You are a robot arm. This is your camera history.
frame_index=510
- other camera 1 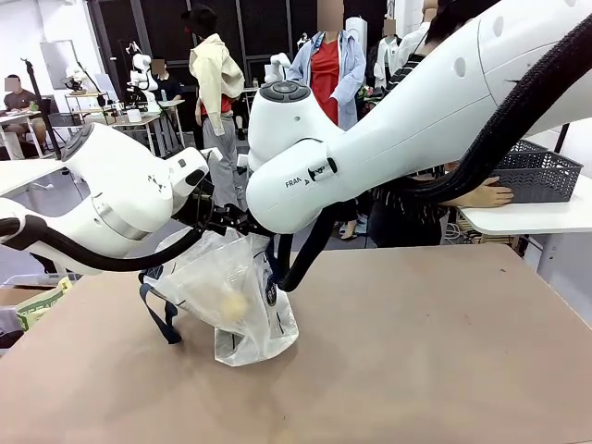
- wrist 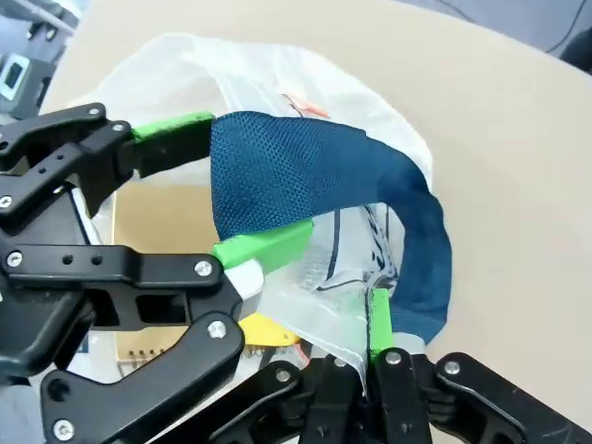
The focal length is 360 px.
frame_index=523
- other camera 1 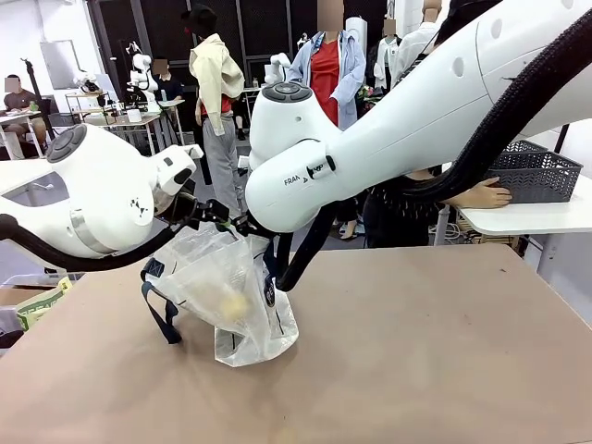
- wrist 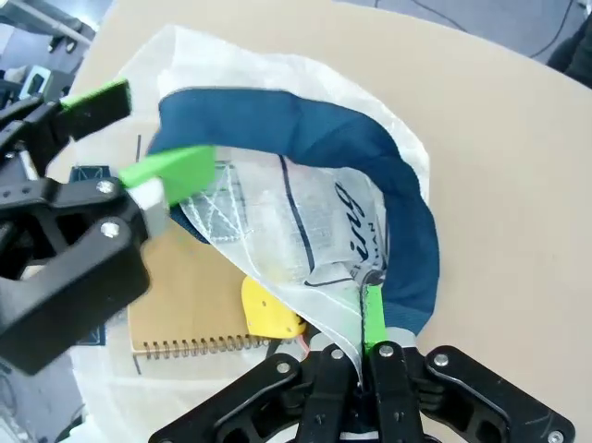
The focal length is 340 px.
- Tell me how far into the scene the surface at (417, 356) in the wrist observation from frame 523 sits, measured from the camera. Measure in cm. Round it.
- The surface at (417, 356) in the wrist observation from frame 523 appears at a camera distance of 10 cm.
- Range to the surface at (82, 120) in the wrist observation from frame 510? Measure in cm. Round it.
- The surface at (82, 120) in the wrist observation from frame 510 has a depth from the camera of 13 cm.
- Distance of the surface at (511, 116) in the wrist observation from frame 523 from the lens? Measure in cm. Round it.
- The distance between the lens and the surface at (511, 116) in the wrist observation from frame 523 is 30 cm.
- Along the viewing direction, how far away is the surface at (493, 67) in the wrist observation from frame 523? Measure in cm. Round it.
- The surface at (493, 67) in the wrist observation from frame 523 is at a depth of 30 cm.
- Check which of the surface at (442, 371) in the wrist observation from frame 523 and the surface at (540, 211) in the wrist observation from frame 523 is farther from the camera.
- Comparing how far the surface at (442, 371) in the wrist observation from frame 523 and the surface at (540, 211) in the wrist observation from frame 523 are from the camera, the farther is the surface at (540, 211) in the wrist observation from frame 523.
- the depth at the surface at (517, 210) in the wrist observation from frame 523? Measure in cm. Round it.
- The camera sees the surface at (517, 210) in the wrist observation from frame 523 at a depth of 29 cm.
